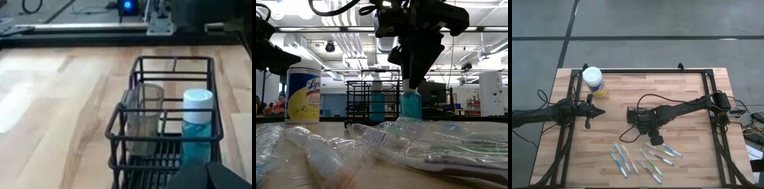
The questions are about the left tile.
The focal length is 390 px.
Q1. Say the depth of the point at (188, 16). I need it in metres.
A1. 0.331 m

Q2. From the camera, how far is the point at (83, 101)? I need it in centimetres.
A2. 59.9 cm

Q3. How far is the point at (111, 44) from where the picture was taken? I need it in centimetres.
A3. 81.2 cm

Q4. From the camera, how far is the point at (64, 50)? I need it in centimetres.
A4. 81.3 cm

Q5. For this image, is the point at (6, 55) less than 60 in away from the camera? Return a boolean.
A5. true

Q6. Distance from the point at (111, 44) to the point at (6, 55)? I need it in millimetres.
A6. 211 mm

